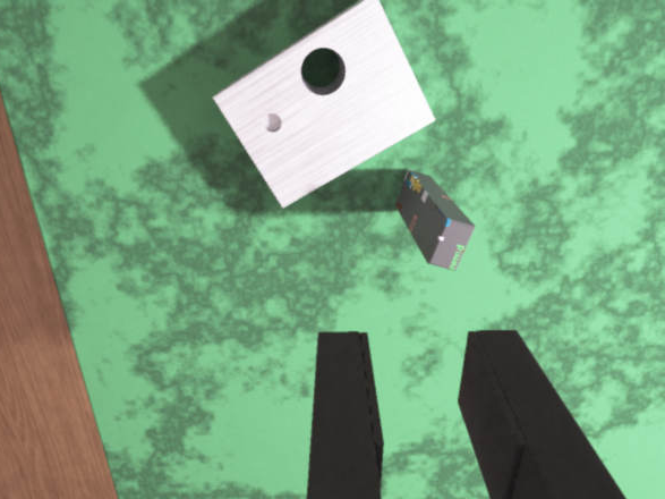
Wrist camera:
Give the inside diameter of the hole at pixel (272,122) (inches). 0.4
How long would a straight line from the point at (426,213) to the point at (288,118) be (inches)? 3.2
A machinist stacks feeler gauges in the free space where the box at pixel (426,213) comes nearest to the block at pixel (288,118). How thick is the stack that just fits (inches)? 1.0
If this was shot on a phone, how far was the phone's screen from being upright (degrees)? 67
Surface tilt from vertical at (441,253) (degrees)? 89
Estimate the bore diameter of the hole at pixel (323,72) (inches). 0.8
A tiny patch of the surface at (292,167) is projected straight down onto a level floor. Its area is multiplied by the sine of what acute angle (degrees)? 90
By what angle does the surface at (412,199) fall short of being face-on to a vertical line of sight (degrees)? 90
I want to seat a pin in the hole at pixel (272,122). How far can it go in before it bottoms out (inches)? 0.2
